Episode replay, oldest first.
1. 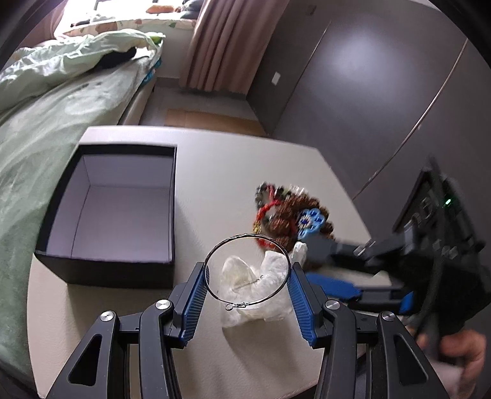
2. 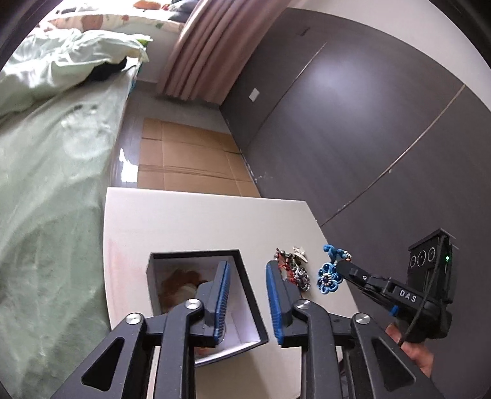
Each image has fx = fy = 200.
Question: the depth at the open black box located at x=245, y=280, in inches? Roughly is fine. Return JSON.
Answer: {"estimate_in": 8}

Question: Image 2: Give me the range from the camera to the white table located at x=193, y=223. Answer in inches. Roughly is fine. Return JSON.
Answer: {"estimate_in": 11}

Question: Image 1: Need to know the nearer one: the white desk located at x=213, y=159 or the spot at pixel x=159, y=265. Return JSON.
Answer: {"estimate": "spot at pixel x=159, y=265"}

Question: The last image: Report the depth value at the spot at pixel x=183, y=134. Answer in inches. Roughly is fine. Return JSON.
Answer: {"estimate_in": 47}

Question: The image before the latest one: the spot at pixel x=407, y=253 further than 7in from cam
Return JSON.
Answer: {"estimate": false}

